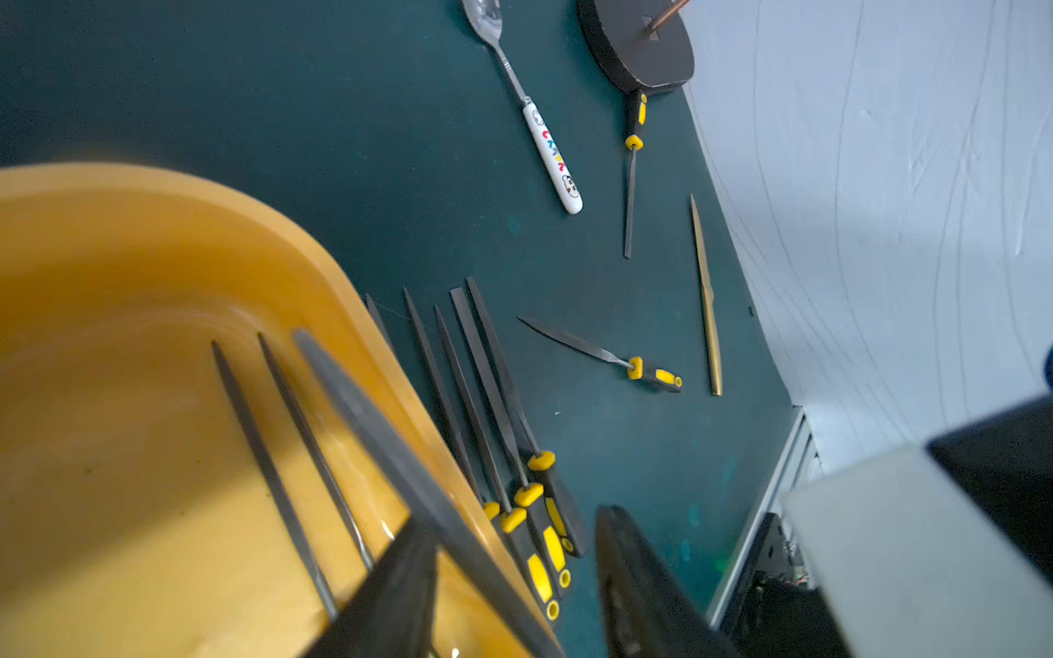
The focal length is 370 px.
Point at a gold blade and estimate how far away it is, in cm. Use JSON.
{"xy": [707, 302], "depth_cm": 39.8}
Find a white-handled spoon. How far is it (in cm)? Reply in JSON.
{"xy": [547, 143], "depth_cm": 27.1}
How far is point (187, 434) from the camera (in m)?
0.129
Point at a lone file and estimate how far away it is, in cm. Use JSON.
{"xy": [599, 352], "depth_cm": 27.6}
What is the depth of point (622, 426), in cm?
28.1
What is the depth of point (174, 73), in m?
0.149
